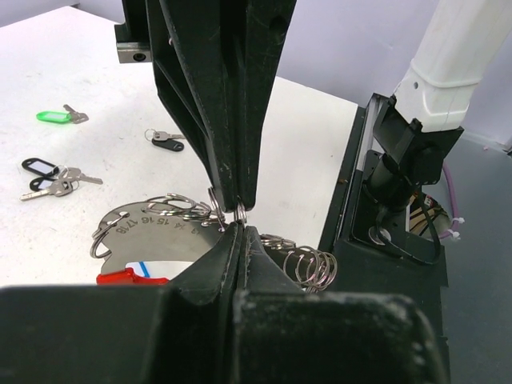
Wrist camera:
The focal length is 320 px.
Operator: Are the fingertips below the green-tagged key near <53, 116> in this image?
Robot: yes
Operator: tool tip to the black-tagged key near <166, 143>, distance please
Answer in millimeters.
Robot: 344
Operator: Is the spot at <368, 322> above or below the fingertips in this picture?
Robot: below
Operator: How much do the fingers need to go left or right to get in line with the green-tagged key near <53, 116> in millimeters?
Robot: left: 294
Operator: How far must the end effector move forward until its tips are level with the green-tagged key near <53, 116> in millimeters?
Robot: 293
